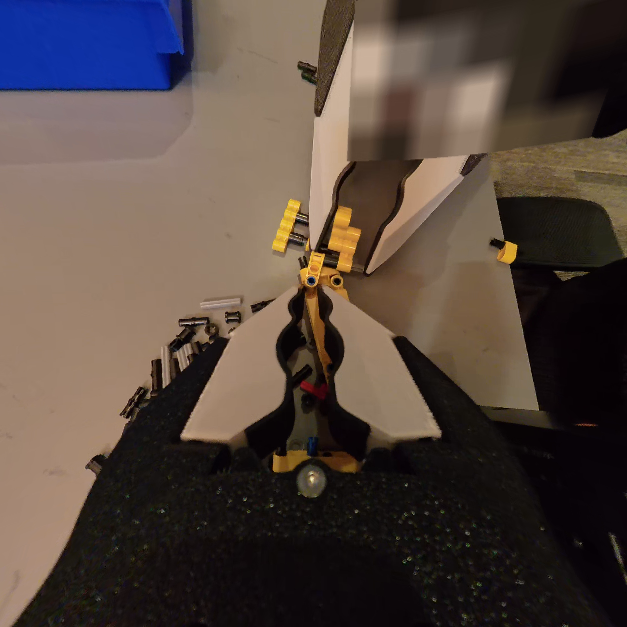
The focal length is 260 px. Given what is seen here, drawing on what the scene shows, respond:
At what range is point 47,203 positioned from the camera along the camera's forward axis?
0.167m

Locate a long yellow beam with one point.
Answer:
[319,325]

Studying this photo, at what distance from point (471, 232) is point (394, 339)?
14.7 centimetres

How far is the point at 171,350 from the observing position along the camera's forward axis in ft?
0.480

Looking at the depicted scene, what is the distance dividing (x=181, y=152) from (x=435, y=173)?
17.2 cm

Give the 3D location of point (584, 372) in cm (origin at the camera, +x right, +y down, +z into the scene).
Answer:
(21.5, 4.7, 20.8)

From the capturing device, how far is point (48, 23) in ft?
0.505

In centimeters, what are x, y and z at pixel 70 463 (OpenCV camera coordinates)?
(-12.1, 7.4, 13.0)

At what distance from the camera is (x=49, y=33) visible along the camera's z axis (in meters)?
0.158

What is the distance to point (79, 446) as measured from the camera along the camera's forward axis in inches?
5.23

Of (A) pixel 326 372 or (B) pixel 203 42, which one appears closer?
(A) pixel 326 372

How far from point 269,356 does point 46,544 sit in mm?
146

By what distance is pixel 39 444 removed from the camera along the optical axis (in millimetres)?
131

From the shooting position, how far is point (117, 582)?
0.131 feet

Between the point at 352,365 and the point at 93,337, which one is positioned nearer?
the point at 352,365

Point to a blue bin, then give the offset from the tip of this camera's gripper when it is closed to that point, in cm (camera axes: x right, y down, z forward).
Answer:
(85,44), offset (-14.4, -15.5, 1.3)

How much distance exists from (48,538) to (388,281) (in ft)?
0.721

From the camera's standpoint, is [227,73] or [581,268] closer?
[227,73]

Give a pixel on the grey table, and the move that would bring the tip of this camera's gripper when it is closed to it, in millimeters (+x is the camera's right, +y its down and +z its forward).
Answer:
[136, 237], offset (-112, -34, 14)

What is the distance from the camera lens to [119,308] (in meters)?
0.154

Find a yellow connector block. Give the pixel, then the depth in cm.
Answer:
(342, 237), 15.0 cm
